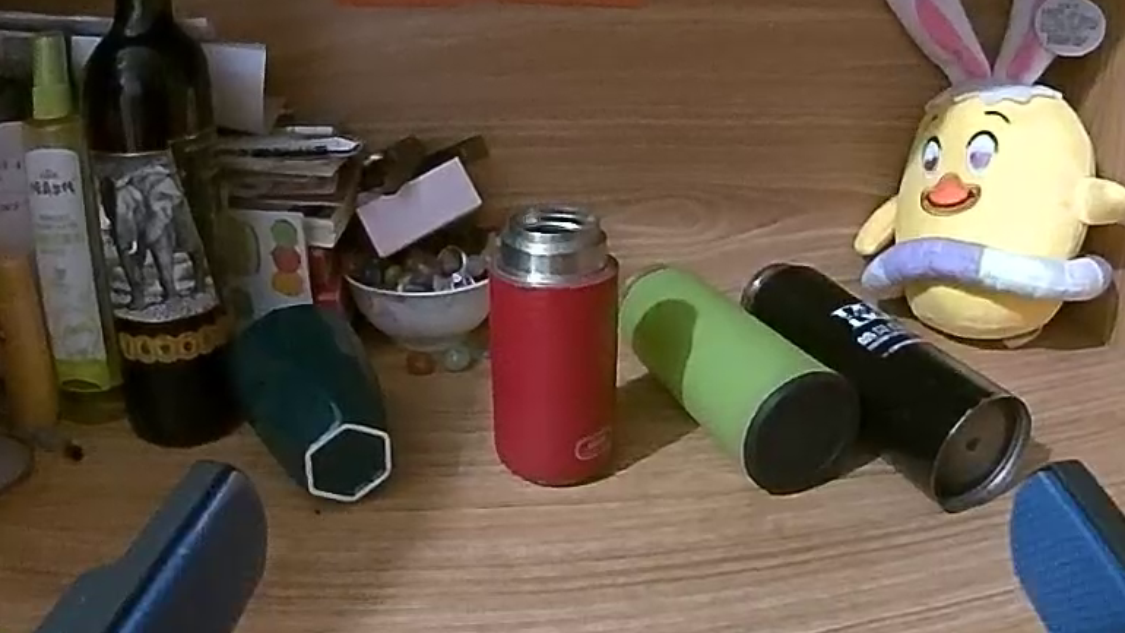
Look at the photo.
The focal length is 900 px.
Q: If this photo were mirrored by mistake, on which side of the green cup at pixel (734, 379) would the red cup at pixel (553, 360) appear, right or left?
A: Right.
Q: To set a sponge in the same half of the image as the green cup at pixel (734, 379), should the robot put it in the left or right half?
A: Right.
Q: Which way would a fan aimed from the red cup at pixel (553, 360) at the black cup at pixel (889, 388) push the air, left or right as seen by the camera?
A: Right.
